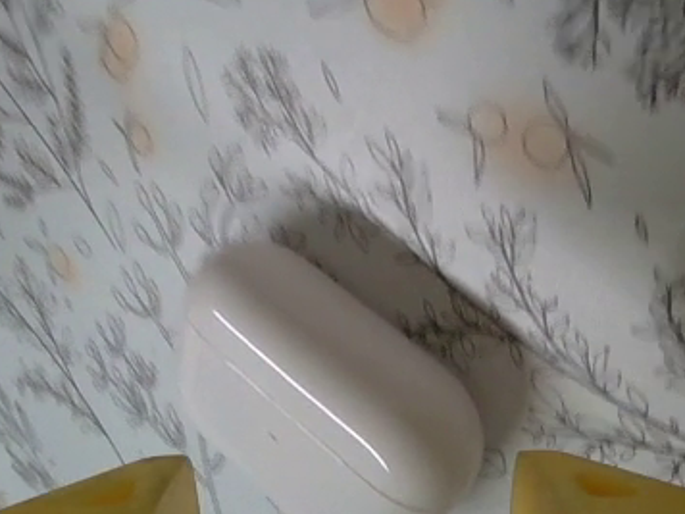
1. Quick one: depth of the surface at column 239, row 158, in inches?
5.5 in
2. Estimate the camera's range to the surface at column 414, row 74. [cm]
11.2 cm
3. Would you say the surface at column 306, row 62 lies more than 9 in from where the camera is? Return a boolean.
false
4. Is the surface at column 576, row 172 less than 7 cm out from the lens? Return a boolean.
false
